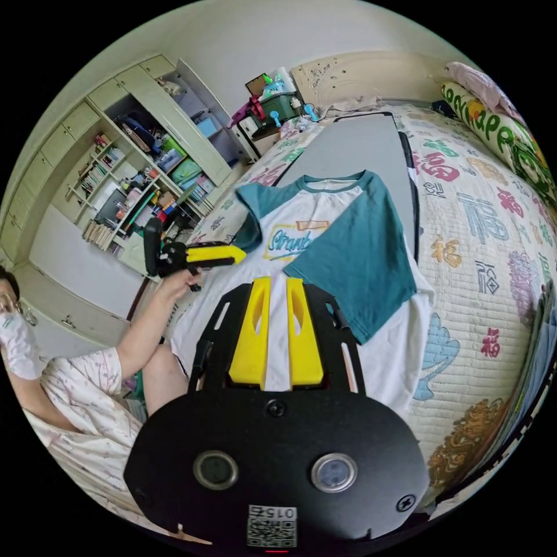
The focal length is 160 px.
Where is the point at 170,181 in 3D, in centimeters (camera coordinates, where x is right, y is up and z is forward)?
(-207.4, 194.5, 238.0)

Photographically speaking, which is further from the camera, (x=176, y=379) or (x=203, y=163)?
(x=203, y=163)

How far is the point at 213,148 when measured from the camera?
2667 millimetres

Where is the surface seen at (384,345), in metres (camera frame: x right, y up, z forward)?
(0.217, -0.126, 0.284)

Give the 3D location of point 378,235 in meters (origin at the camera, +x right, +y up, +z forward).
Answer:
(0.271, 0.133, 0.391)

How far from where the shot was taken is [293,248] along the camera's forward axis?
52.4cm

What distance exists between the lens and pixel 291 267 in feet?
1.56

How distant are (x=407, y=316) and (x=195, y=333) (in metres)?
0.68

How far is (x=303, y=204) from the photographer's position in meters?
0.61

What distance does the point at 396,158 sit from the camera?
491 millimetres

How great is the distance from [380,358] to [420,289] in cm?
17.9

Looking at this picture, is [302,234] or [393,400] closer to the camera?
[393,400]

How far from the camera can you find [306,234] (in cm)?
52.4

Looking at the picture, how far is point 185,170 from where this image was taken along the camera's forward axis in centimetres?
256.9

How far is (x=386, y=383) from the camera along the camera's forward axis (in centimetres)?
25.0

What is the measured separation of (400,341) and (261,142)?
2975 millimetres

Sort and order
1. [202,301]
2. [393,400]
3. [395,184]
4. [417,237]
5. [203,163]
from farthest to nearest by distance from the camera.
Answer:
[203,163] > [202,301] > [395,184] > [417,237] > [393,400]

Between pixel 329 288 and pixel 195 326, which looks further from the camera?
pixel 195 326

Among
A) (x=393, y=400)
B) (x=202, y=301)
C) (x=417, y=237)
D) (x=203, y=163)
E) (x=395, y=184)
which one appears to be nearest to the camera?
(x=393, y=400)

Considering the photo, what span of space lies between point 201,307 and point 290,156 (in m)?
1.18

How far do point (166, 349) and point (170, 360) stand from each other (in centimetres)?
5.4

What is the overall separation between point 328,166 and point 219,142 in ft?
12.66

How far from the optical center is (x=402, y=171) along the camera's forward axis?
0.45 metres
